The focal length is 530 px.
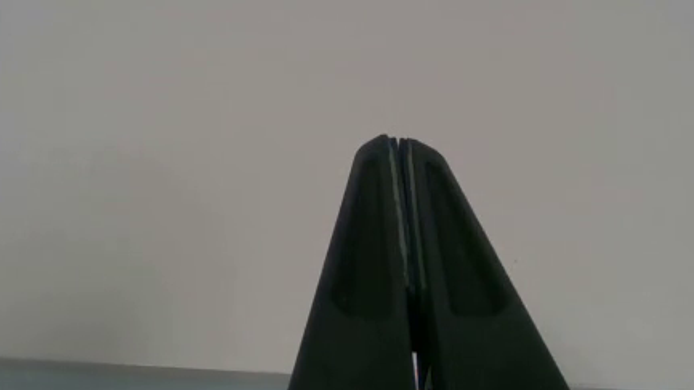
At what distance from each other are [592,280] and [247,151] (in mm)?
242

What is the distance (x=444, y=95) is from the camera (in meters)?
0.420

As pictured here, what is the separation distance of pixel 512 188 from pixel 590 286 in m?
0.082

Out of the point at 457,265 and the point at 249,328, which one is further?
the point at 249,328

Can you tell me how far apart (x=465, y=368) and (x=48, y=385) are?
296 mm

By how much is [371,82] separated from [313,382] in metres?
0.375

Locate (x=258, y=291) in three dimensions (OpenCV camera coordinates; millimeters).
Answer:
(-51, 56, 309)

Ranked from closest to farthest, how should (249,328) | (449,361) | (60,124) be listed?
(449,361) → (249,328) → (60,124)

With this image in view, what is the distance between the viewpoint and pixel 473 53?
0.457 meters

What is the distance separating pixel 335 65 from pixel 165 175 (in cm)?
16.8

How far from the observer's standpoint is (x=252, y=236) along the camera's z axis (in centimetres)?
33.1

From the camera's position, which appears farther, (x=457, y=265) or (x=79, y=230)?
(x=79, y=230)

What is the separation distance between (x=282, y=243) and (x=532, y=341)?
10.36 inches

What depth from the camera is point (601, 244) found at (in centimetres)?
33.7

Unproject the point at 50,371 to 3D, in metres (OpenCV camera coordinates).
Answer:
(-0.158, 0.094, 0.286)

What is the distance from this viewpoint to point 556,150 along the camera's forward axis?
1.271 feet

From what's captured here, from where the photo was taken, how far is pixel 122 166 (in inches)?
14.14

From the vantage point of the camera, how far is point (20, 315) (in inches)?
11.56

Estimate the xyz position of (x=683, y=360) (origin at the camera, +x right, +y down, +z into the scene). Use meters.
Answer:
(0.188, 0.092, 0.292)

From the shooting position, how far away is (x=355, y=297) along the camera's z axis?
0.268 ft

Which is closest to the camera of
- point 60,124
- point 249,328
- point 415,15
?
point 249,328

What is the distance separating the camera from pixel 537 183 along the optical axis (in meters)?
0.367

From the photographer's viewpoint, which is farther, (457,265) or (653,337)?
(653,337)
